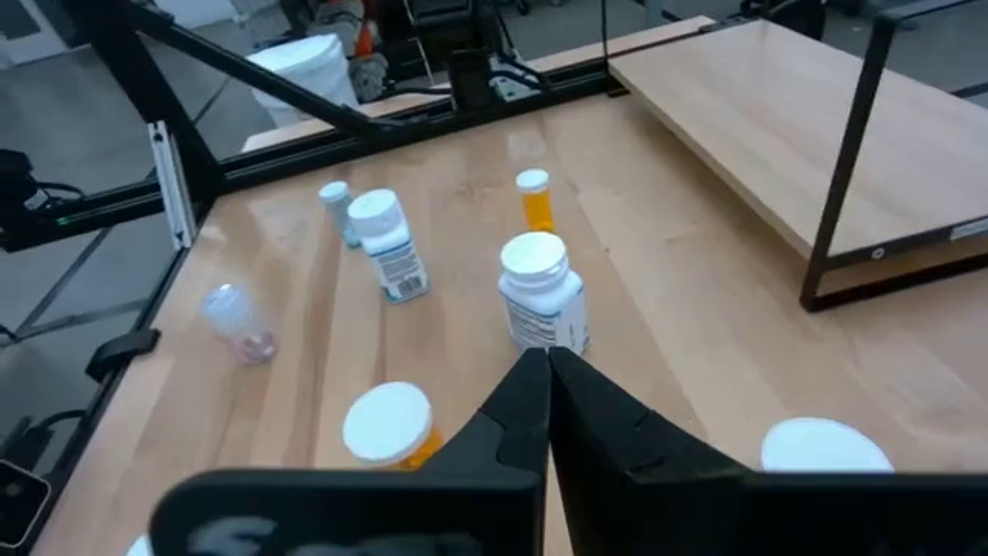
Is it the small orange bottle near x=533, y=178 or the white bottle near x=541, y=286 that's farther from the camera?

the small orange bottle

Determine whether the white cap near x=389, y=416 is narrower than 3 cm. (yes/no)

no

